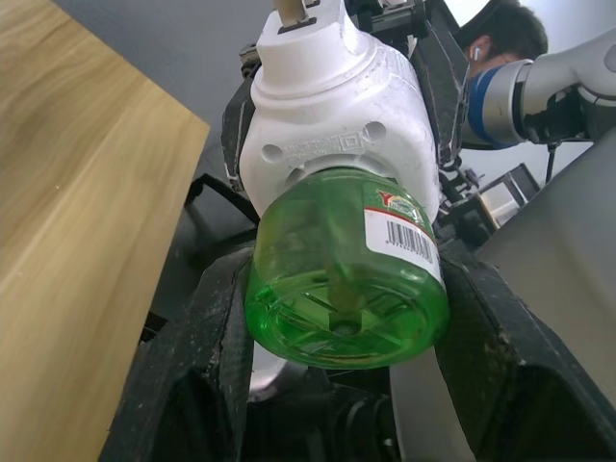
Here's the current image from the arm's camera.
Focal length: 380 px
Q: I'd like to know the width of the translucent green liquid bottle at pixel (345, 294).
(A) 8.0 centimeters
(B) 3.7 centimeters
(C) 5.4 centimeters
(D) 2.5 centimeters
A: (B) 3.7 centimeters
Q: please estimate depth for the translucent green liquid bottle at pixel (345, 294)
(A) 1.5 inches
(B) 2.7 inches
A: (B) 2.7 inches
